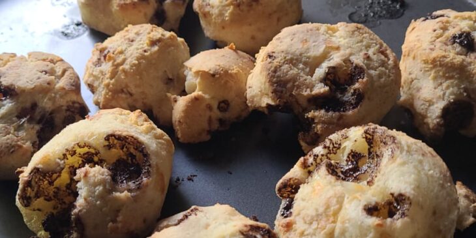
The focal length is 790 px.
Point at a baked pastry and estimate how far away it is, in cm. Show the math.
Position in the image: (325, 77)
Endpoints: (248, 80), (399, 76)
Size in the image = √((399 - 248)² + (80 - 76)²) = 151 px
Actual size ≈ 6.0 cm
Depth = focal length × actual size / size in the image = 790 × 6.0 / 151 = 31.4 cm
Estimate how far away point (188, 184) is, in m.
0.326
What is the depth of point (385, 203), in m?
0.262
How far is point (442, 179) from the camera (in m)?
0.269
